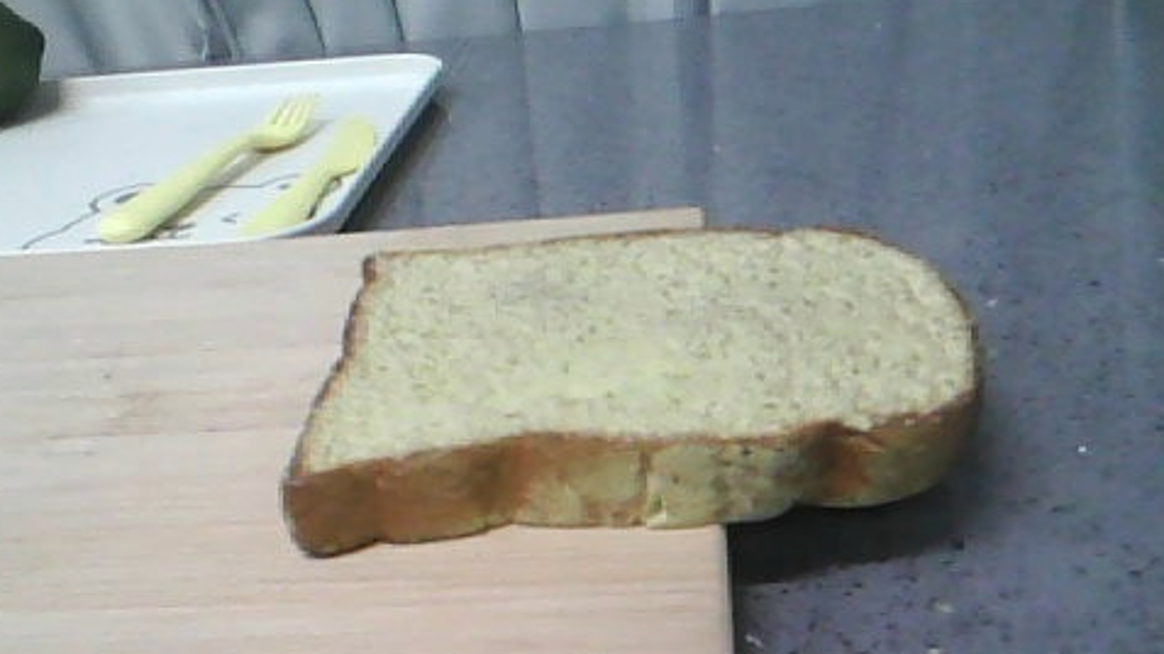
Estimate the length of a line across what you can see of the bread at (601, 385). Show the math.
Actual span ≈ 13.9 cm
Edge pixels: (312, 408), (976, 356)
Span in pixels = √((976 - 312)² + (408 - 356)²) = 666 px
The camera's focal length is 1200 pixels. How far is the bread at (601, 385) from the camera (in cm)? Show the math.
Depth = focal length · actual span / span in pixels = 1200 · 13.9 / 666 = 25.0 cm
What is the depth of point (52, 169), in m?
0.55
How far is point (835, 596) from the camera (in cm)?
23.6
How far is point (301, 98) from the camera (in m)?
0.58
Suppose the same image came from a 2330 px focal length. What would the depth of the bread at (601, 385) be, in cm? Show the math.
Depth = focal length · actual span / span in pixels = 2330 · 13.9 / 666 = 48.6 cm
